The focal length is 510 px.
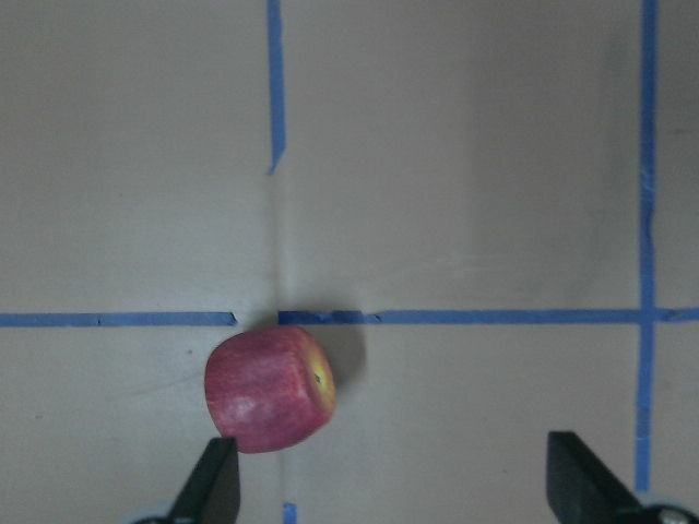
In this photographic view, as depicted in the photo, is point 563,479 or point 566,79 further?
point 566,79

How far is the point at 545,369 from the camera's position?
0.346 m

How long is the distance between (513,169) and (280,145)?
0.519ft

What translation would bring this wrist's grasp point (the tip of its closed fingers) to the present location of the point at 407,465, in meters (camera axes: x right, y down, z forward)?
(0.028, 0.087, 0.200)

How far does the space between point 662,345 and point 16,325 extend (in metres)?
0.459

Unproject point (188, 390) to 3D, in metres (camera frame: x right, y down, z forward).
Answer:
(-0.119, 0.093, 0.370)

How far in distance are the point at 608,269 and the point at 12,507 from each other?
475 mm

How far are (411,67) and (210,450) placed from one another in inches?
11.05

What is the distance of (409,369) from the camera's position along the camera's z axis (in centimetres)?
35.4

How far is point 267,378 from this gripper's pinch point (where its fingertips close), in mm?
156

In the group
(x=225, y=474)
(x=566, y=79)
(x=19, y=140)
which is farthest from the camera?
(x=19, y=140)

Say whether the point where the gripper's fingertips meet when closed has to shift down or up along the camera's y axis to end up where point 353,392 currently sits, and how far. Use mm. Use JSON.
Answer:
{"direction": "down", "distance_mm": 35}

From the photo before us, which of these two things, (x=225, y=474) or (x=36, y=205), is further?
(x=36, y=205)

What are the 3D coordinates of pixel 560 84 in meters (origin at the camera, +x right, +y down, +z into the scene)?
(0.136, -0.116, 0.330)

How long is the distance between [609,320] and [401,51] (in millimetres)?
227

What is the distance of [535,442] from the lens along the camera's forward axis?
1.152 ft

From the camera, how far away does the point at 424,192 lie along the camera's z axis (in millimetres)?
343

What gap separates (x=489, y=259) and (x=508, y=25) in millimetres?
153

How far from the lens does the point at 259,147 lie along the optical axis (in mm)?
350

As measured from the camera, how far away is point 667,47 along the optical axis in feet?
1.059

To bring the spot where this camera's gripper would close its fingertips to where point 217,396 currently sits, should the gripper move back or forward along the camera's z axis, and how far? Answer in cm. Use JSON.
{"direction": "forward", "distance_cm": 14.5}

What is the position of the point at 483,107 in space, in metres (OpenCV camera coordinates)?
(0.087, -0.102, 0.335)

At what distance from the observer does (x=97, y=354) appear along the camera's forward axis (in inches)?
14.68

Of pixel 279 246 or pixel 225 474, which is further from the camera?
pixel 279 246

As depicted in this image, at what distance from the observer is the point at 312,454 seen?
36.6cm

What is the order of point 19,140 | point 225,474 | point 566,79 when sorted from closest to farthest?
point 225,474, point 566,79, point 19,140

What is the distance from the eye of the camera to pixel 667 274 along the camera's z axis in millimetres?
334
